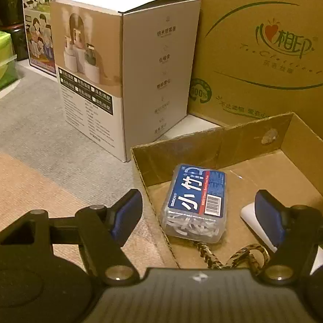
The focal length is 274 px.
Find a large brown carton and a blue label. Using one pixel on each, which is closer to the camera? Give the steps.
Large brown carton: pixel (316, 43), depth ≈ 27.6 cm
Blue label: pixel (197, 200), depth ≈ 23.5 cm
Comparison: 23.5 < 27.6
Closer to the camera: blue label
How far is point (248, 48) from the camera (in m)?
0.319
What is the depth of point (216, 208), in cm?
23.0
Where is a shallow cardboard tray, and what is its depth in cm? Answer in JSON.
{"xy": [217, 141], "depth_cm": 29.6}
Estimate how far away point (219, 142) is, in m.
0.298
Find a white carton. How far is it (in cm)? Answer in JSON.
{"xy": [127, 57], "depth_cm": 24.4}
